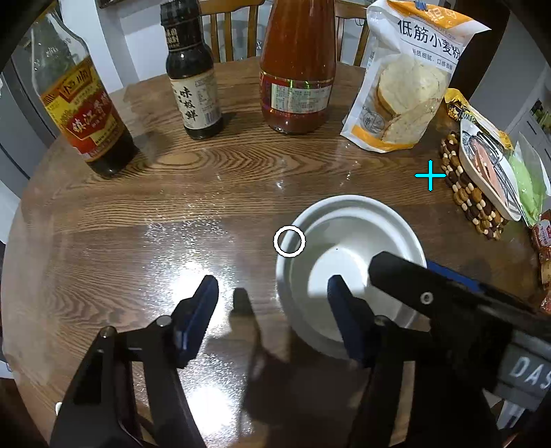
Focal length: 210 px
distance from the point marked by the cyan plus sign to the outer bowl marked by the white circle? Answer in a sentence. It comes to 22.1 cm.
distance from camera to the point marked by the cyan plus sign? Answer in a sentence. Its depth is about 20.2 cm.
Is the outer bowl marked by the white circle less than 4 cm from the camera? no
